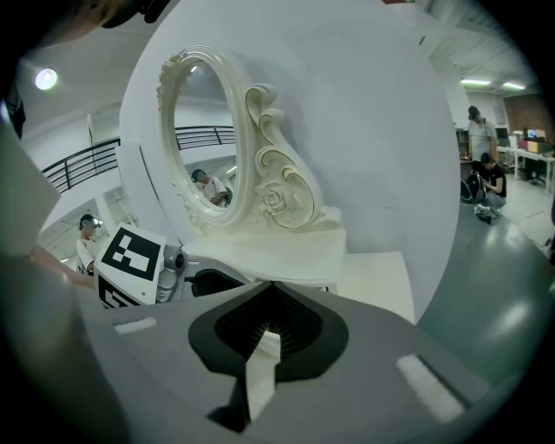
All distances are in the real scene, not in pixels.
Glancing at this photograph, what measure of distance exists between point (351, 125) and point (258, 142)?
18.7 cm

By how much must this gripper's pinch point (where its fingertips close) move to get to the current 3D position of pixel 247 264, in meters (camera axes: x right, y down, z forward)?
(-0.053, 0.041, 0.153)

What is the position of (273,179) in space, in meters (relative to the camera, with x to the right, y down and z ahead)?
(-0.007, -0.087, 0.276)

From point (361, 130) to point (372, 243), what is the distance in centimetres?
24.6

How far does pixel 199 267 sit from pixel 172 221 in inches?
46.52

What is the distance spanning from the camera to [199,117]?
10.309ft

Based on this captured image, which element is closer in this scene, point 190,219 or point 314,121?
point 314,121

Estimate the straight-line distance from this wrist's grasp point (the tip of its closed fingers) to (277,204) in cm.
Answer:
18.7

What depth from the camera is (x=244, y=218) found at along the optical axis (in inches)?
15.19

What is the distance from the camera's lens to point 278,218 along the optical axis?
310 millimetres

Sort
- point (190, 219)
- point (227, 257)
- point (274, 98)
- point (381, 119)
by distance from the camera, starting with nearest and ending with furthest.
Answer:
point (381, 119)
point (274, 98)
point (227, 257)
point (190, 219)

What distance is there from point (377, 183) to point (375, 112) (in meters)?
0.137

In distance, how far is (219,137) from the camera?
13.611 feet

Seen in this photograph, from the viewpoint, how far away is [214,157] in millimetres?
3900

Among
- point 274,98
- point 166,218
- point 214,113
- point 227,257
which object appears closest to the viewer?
point 274,98

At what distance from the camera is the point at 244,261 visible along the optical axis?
274 mm

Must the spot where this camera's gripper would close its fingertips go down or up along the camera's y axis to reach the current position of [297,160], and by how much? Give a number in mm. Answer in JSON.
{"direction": "up", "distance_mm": 164}

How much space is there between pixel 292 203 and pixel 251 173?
11.4 cm

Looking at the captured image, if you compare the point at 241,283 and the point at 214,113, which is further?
the point at 214,113

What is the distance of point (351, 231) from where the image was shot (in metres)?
0.286

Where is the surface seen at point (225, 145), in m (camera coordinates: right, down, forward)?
(-1.879, -2.756, 4.320)

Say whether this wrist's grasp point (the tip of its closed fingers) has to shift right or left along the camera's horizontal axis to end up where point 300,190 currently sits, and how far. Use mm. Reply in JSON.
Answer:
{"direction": "right", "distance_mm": 54}

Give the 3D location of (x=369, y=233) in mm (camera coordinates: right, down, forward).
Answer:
(215, 33, 266)

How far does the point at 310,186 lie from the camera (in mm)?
235

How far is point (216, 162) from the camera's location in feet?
12.939

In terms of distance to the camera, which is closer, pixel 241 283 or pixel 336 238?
pixel 241 283

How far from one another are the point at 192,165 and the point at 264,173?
4235 mm
